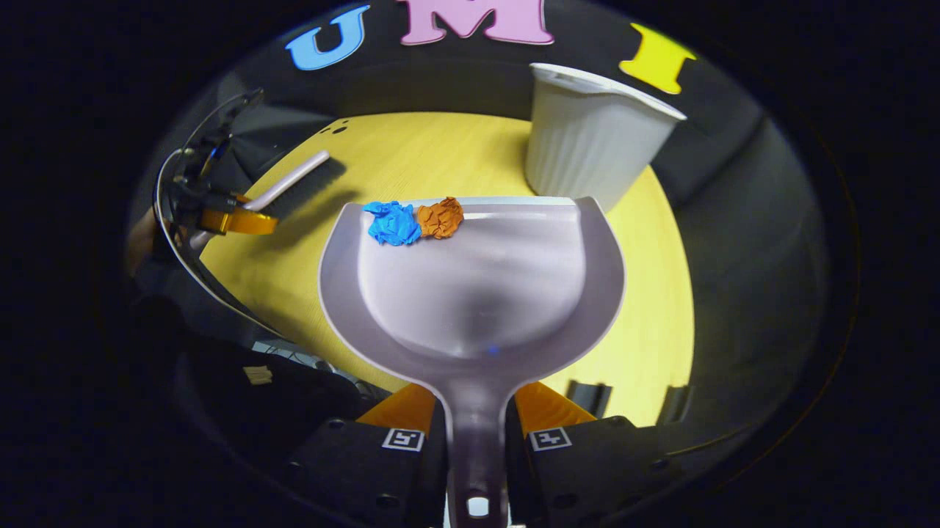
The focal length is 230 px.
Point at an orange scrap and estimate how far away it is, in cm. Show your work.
Location: (438, 217)
Endpoints: (419, 224), (462, 213)
Apparent span = sqrt((462 - 419)**2 + (224 - 213)**2) = 44 px
Actual span ~ 3.5 cm
Distance from the camera = focal length * actual span / apparent span = 230 * 3.5 / 44 = 18.3 cm
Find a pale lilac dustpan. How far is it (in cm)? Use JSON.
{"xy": [471, 310], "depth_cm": 15.5}
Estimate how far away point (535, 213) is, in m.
0.179
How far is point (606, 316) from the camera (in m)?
0.115
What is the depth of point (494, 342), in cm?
14.4
